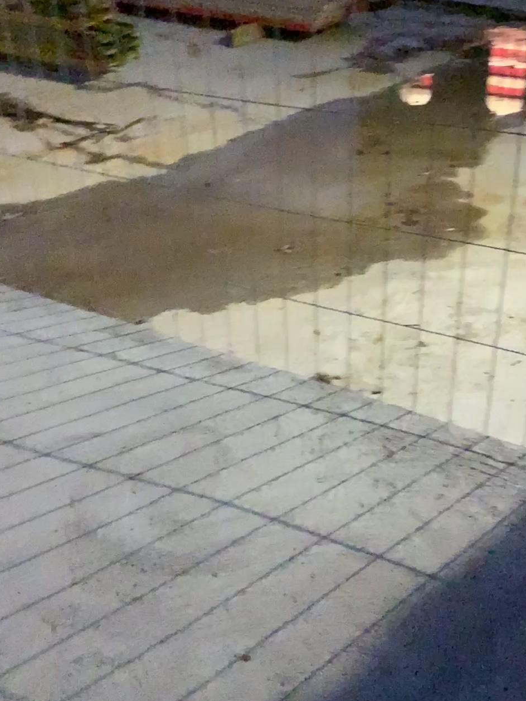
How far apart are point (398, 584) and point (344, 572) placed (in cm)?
12

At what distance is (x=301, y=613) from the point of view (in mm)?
1850

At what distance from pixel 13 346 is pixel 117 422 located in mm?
612

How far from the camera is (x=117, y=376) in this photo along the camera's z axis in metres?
2.67

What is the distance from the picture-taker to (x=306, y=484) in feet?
7.21

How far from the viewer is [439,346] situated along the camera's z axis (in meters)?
3.19

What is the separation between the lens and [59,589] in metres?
1.96

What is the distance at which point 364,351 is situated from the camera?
10.5 ft

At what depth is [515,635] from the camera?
1762mm

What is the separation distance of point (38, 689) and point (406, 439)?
1.08 metres

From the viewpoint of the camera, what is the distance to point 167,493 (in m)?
2.21

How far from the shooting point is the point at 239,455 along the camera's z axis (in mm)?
2315

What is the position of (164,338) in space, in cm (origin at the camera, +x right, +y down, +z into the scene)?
(-33, -4, 293)

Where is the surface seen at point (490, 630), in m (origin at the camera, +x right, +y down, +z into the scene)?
(0.45, 0.56, 1.78)

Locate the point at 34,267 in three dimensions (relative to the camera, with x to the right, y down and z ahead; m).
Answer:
(-0.98, -0.36, 3.81)
